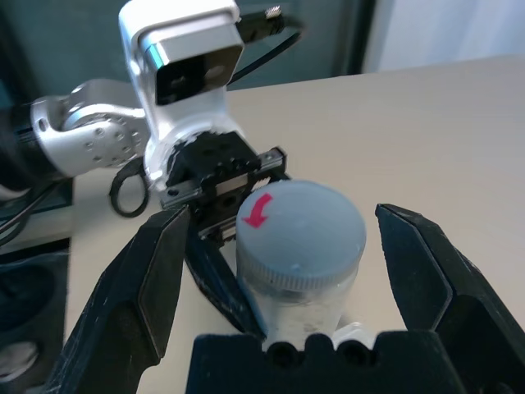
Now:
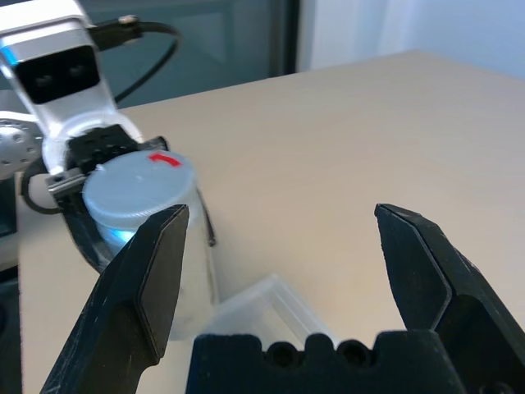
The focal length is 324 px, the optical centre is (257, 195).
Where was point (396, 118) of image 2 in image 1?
[487, 134]
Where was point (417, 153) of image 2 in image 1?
[515, 178]
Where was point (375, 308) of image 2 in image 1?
hidden
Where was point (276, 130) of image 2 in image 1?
[350, 136]
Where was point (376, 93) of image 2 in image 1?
[462, 103]
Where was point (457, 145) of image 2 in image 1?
out of view
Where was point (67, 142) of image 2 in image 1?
[174, 145]
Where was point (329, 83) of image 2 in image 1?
[407, 88]
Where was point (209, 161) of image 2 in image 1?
hidden
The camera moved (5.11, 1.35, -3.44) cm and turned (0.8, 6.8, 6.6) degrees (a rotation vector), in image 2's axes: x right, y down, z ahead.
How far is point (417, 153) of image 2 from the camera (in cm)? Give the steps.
Match in image 1: (515, 178)
Lens distortion: too large to triangulate
Depth by eye ~ 60.1 cm
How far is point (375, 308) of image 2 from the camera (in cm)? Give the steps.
Match in image 1: hidden, so can't triangulate
Depth by eye ~ 34.7 cm
